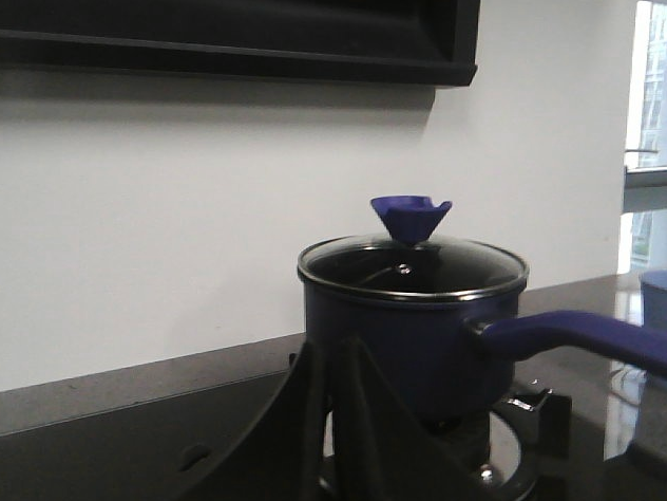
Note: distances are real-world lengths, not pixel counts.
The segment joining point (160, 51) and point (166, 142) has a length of 10.7 centimeters.
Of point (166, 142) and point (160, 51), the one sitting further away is point (166, 142).
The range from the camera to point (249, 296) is 62.5 centimeters.
